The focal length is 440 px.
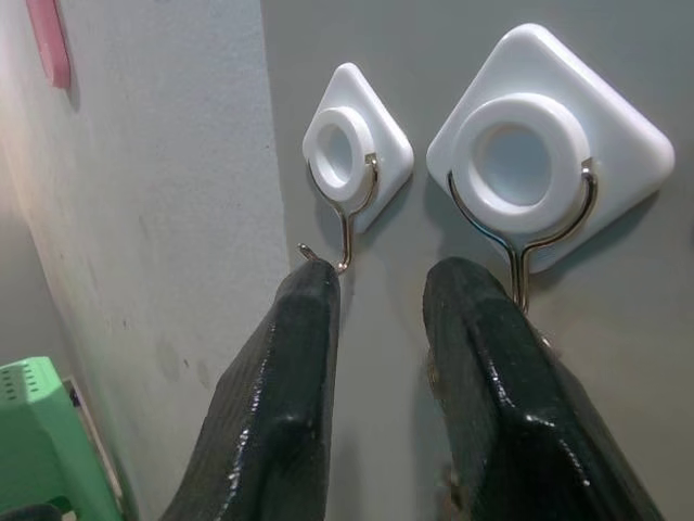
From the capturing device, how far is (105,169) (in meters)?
0.40

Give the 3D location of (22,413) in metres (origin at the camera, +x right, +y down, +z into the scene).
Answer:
(-0.574, 0.280, 0.790)

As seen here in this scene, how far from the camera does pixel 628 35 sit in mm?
76

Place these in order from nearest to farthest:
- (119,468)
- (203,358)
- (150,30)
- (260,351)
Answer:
(260,351) < (150,30) < (203,358) < (119,468)

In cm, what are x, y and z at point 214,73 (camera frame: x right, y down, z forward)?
(-5.8, -8.2, 19.8)

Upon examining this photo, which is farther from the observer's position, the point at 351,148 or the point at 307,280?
the point at 351,148

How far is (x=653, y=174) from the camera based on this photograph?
74 millimetres

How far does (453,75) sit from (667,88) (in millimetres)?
44

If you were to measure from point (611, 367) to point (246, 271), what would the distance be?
16.5 cm

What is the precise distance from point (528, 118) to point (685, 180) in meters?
0.03

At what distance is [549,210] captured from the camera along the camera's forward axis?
0.08 metres

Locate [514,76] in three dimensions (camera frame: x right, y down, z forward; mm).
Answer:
(35, -36, 89)

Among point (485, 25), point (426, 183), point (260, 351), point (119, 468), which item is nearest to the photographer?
point (260, 351)

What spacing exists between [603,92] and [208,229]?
0.674 feet

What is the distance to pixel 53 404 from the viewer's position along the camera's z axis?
2.693 feet

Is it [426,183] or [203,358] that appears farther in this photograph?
[203,358]

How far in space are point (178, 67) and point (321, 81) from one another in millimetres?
121

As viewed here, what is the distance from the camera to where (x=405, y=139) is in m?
0.12

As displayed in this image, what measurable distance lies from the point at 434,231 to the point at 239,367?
0.229ft

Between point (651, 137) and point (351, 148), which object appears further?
point (351, 148)

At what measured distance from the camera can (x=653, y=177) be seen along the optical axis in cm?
7.4

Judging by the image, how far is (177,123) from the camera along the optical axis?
243mm

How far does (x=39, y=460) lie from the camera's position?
80.6 cm
